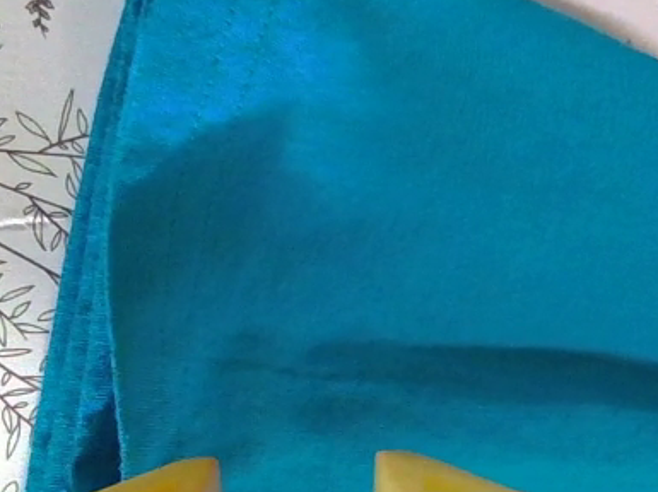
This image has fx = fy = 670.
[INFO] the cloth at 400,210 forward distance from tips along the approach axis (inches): 2.7
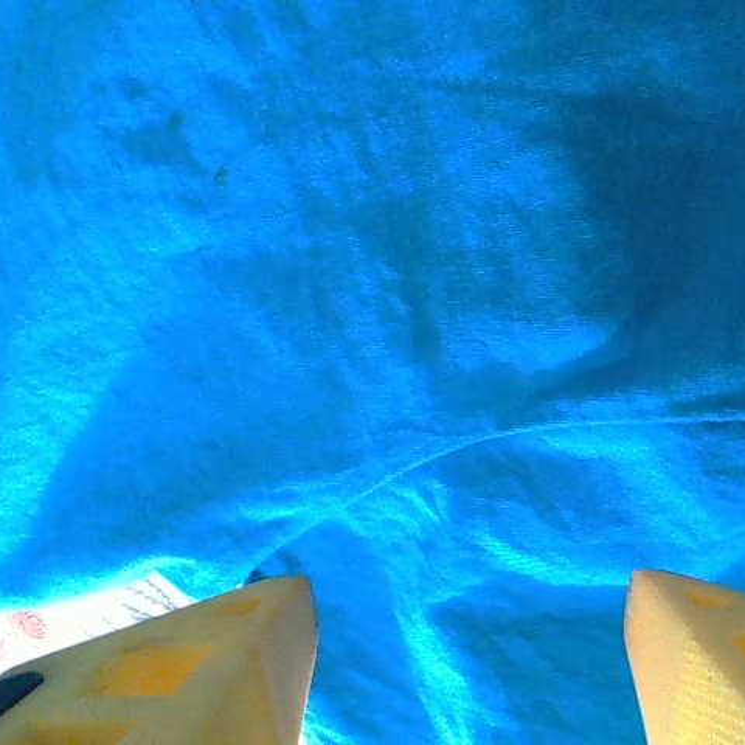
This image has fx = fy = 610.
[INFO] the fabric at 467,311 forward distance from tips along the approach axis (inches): 2.1
